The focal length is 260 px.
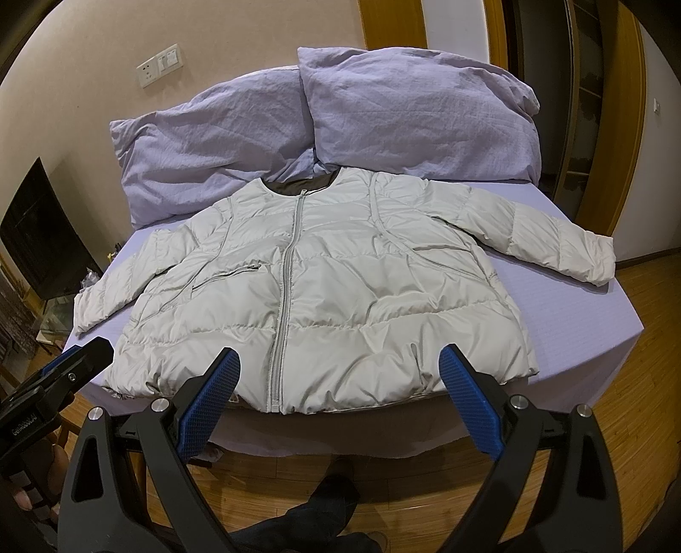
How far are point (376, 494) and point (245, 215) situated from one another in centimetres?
89.6

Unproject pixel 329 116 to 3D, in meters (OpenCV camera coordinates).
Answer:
(-0.025, -0.370, 0.535)

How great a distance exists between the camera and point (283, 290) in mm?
308

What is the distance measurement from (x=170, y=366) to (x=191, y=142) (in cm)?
58.1

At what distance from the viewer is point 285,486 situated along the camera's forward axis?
683 millimetres

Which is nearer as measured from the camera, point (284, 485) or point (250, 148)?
point (250, 148)

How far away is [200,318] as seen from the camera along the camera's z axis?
0.291 m

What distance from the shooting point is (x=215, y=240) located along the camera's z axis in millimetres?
472

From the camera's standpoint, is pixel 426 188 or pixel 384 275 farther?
pixel 426 188

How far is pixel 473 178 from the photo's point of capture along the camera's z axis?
552 millimetres

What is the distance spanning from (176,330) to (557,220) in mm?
676

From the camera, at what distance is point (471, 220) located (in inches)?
14.39

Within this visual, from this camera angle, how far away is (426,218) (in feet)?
1.258

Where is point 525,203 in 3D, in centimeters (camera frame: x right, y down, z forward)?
(41.2, -15.9, 46.4)

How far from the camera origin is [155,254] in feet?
1.438

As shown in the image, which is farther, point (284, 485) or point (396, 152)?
point (284, 485)

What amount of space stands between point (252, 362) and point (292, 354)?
1.52 inches

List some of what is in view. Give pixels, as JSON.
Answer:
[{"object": "white wall socket plate", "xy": [160, 64]}]
